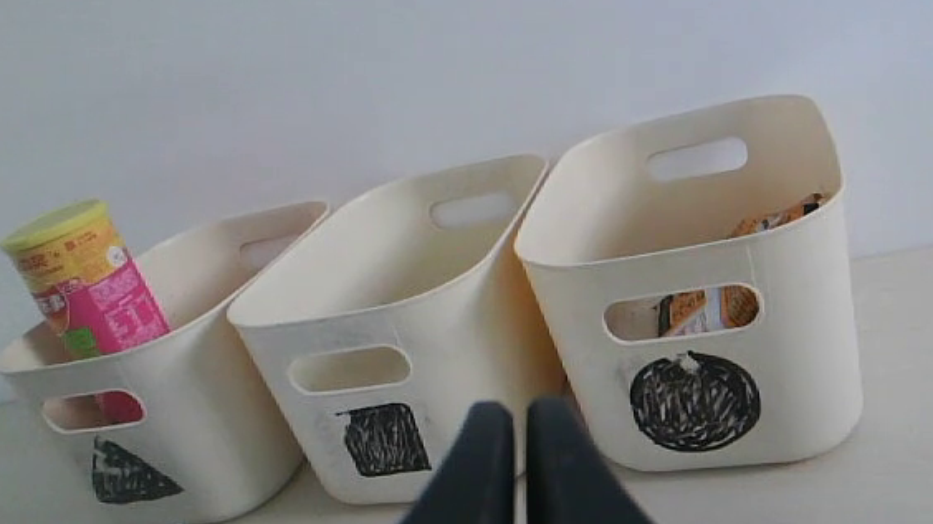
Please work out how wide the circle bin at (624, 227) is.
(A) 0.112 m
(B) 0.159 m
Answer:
B
